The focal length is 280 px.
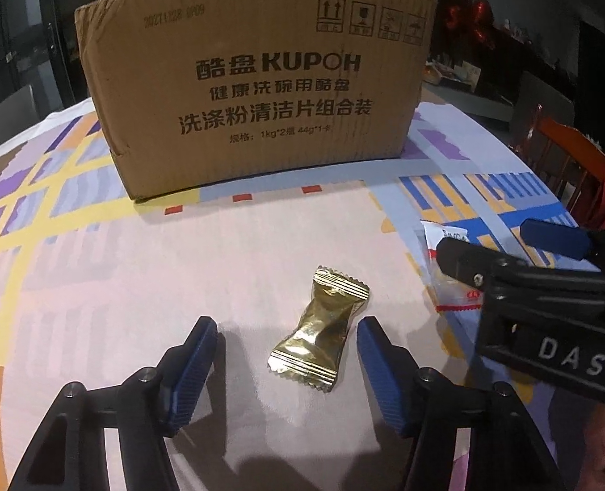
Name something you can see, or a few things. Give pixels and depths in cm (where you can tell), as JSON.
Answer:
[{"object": "gold candy wrapper", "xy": [320, 327], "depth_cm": 11.8}, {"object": "patterned tablecloth", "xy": [67, 305], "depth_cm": 12.1}, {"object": "cardboard box", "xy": [254, 95], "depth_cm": 14.8}, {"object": "clear cracker packet", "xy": [447, 278]}]

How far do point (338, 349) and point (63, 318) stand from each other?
16.0 centimetres

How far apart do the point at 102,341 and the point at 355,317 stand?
135 mm

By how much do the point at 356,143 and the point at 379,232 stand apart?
0.258ft

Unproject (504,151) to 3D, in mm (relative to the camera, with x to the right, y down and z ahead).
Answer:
(277, -128, 284)

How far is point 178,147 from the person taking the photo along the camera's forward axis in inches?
6.21

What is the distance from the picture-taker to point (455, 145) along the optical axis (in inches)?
10.59

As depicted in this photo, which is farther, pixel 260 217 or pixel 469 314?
pixel 260 217

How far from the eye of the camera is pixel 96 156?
23.0 cm

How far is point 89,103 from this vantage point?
15.21 inches

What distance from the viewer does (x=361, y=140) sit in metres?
0.202

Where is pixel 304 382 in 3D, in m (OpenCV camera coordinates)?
(0.001, 0.060, 0.109)

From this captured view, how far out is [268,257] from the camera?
0.154 meters

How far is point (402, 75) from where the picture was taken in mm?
162

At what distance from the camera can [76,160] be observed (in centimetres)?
22.7

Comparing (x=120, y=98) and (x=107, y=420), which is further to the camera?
(x=120, y=98)

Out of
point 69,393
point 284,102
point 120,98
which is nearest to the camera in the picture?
point 69,393

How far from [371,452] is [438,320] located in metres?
0.077
